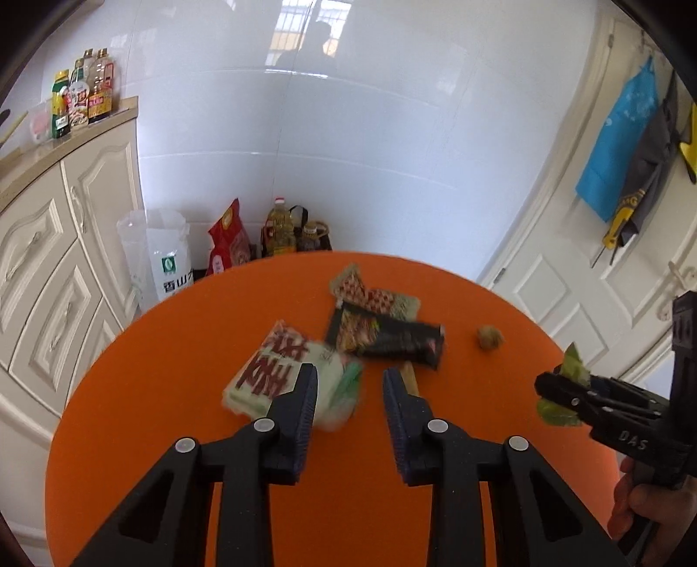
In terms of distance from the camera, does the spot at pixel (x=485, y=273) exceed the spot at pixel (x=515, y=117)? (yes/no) Yes
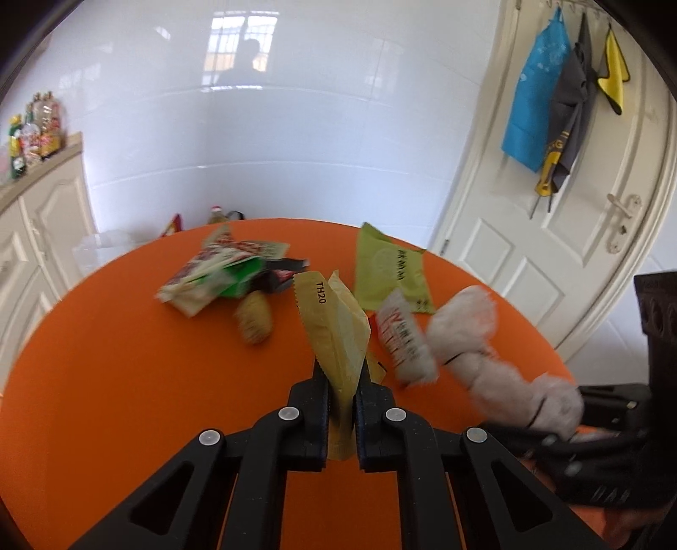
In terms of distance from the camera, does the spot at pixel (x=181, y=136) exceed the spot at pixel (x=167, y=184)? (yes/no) No
